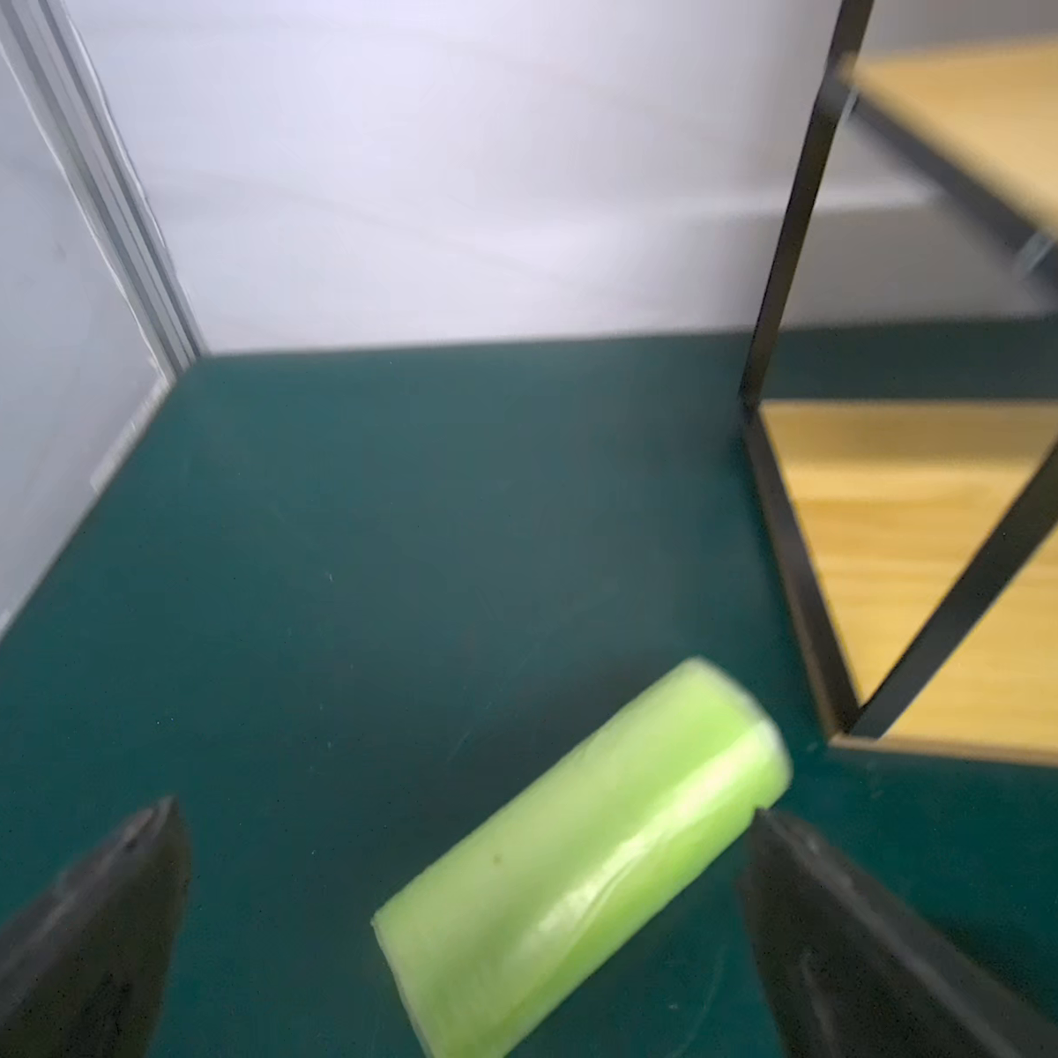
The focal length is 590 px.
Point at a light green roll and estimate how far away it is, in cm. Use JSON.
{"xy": [518, 912], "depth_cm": 17.0}
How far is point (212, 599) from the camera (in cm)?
31.6
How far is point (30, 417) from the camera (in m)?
0.38
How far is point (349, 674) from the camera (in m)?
0.28
